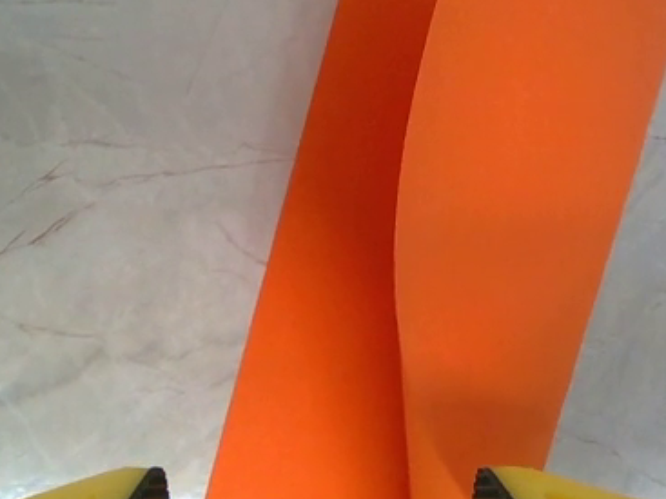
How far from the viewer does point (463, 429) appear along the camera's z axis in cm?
18.5

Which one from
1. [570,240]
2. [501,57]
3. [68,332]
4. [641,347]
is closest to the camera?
[68,332]

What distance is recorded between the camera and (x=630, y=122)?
19.7 cm

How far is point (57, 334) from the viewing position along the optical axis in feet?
0.451

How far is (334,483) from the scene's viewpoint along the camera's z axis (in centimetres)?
17.4

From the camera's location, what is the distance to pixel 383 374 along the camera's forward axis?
0.574ft

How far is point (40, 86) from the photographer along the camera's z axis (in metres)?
0.128

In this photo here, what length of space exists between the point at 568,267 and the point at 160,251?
0.112 m

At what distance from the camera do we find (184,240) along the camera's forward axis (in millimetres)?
146

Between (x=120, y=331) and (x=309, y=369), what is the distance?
45mm

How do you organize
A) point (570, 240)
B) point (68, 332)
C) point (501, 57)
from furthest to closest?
point (570, 240) > point (501, 57) > point (68, 332)

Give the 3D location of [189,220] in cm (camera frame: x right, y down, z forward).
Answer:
(-2.9, -0.6, 14.6)

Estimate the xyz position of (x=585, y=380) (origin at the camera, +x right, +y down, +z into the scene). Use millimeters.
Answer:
(73, 38, 208)

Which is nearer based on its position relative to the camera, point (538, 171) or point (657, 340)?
point (538, 171)

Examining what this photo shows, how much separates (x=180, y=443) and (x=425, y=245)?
0.072 metres

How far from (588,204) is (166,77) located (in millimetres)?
119

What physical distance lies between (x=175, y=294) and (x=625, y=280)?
0.435 feet

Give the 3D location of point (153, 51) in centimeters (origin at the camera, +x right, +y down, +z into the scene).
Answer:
(-3.5, -3.8, 13.7)

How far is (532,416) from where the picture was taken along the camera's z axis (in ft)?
0.648

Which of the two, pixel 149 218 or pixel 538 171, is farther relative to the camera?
pixel 538 171

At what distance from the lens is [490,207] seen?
0.178 metres

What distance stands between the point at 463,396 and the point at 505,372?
0.015 meters

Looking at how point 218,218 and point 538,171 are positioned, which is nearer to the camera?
point 218,218
